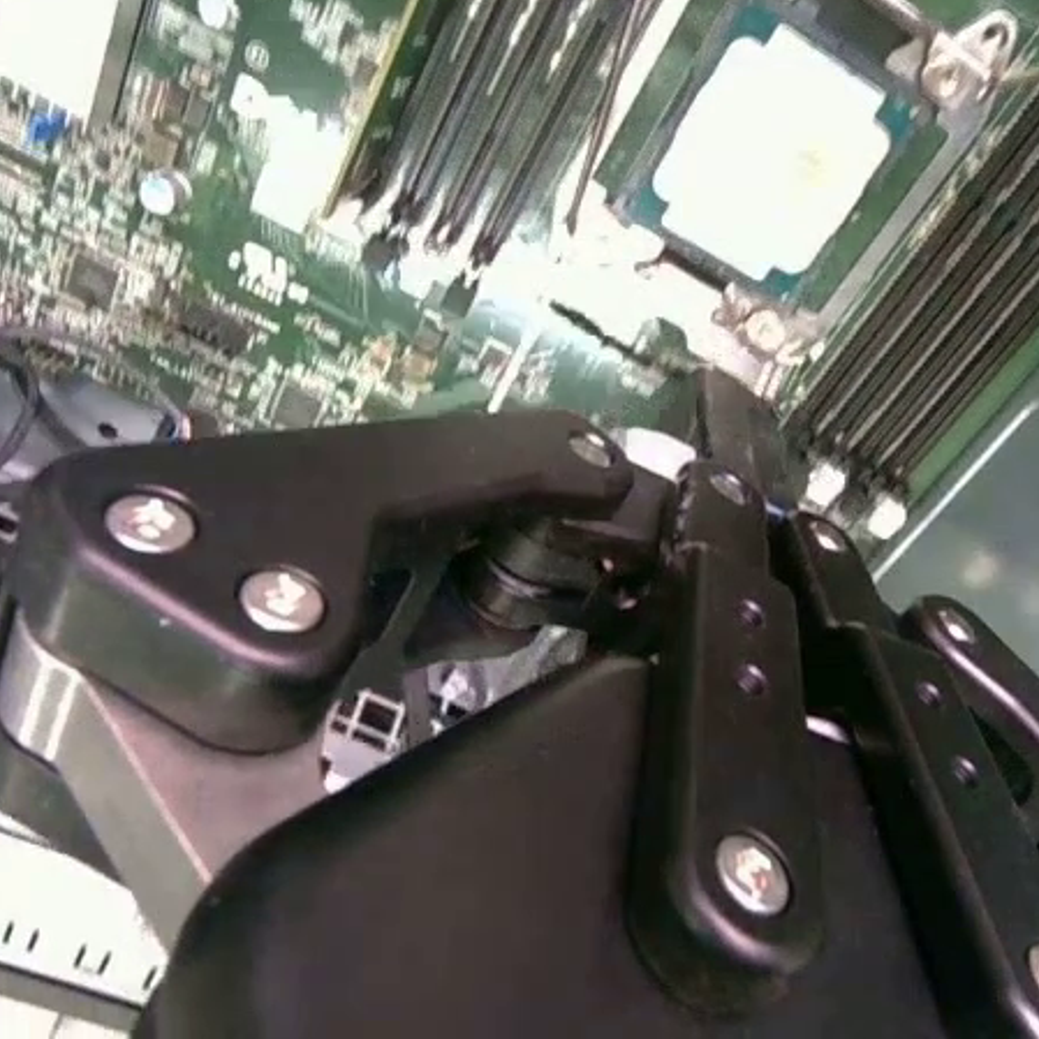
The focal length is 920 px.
The breadth of the cpu is about 0.044 m.
The range from the camera to the socket is 0.200 m.
The direct distance between the socket seen at (956, 61) and the cpu seen at (799, 126) works out to 0.037 m.
